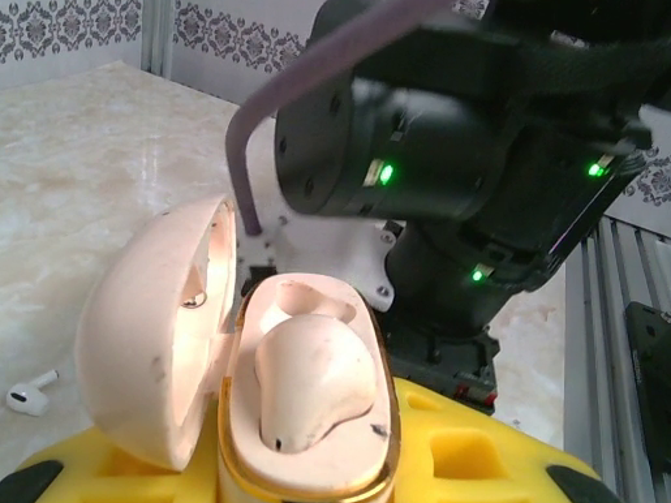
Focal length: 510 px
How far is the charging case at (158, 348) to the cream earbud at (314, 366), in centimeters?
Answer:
2 cm
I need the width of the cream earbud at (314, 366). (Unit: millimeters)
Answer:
14 mm
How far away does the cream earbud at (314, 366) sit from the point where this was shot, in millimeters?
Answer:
59 mm
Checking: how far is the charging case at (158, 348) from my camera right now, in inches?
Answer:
2 in
